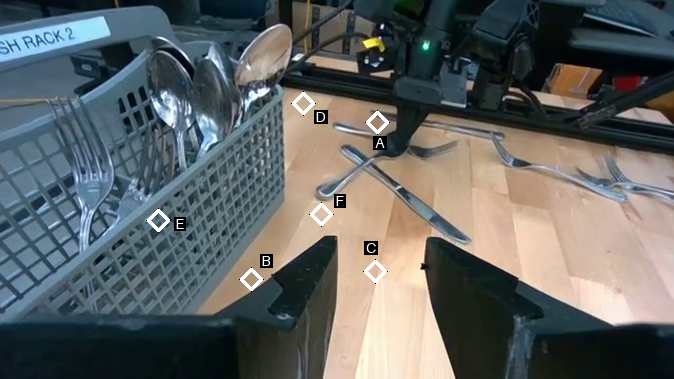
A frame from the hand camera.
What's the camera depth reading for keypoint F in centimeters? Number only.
38.4

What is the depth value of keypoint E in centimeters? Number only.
20.5

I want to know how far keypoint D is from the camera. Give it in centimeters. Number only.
58.1

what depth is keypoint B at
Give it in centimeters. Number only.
31.5

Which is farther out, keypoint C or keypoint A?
keypoint A

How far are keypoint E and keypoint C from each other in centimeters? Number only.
20.0

